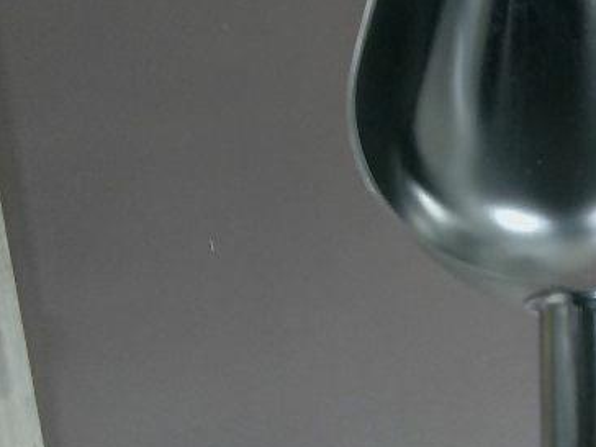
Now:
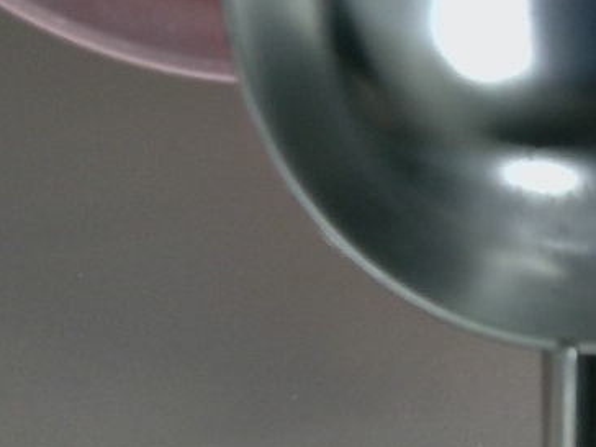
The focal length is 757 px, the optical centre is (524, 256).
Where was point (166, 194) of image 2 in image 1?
out of view
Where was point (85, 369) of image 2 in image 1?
out of view
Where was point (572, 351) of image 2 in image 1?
moved
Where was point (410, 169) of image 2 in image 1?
moved
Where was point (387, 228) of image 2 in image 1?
moved
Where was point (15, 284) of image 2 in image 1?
out of view
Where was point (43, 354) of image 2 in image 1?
out of view
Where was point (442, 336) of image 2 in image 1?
out of view
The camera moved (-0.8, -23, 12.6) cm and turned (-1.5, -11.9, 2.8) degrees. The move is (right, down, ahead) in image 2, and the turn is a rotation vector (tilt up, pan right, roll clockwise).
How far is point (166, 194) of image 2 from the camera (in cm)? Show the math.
Match in image 1: out of view, so can't triangulate
Depth ≈ 23.6 cm
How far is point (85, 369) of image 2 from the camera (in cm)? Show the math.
Match in image 1: out of view, so can't triangulate
Depth ≈ 24.7 cm
